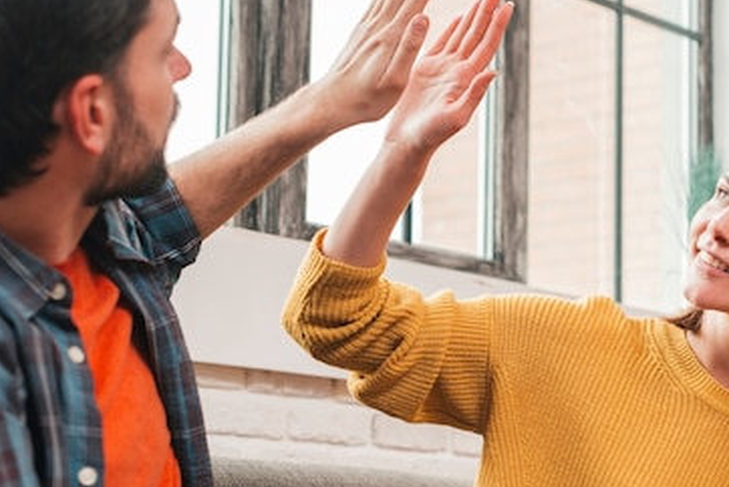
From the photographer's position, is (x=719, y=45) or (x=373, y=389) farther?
(x=719, y=45)

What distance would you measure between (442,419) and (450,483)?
0.49m

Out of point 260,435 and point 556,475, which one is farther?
point 260,435

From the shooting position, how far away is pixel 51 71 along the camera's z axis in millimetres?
1182

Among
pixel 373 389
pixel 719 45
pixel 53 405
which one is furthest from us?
pixel 719 45

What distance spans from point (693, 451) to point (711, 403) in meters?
0.07

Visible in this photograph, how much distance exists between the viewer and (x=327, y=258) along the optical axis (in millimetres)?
1742

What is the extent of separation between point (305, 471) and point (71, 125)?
1.01 metres

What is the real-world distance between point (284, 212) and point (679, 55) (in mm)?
1472

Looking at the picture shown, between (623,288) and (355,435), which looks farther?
(623,288)

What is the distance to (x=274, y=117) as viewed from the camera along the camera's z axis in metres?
1.64

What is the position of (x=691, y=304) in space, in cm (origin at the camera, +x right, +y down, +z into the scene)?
(40, 7, 199)

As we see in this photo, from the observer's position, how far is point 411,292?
6.01ft

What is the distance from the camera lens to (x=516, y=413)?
6.19 ft

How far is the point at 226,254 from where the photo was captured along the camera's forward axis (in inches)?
100

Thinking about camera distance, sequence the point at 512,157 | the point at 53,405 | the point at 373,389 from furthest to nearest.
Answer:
the point at 512,157 > the point at 373,389 > the point at 53,405

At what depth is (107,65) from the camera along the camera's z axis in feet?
3.98

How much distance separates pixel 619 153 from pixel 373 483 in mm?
1734

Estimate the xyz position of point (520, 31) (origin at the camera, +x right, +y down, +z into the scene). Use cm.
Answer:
(32, -43, 340)

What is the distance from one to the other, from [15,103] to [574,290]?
2.50 m

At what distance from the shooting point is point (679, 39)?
157 inches

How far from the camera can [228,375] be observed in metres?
2.55

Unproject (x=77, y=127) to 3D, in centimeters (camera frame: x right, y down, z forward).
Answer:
(-21, -8, 121)
